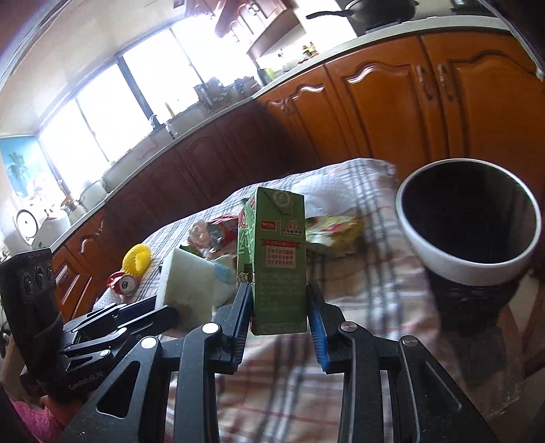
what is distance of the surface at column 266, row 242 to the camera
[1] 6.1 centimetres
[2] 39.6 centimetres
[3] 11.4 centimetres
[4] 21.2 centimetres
3
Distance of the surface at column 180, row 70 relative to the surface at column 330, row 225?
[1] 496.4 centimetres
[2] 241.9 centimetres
2
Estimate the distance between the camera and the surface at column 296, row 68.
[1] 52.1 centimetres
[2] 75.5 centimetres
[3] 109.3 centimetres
2
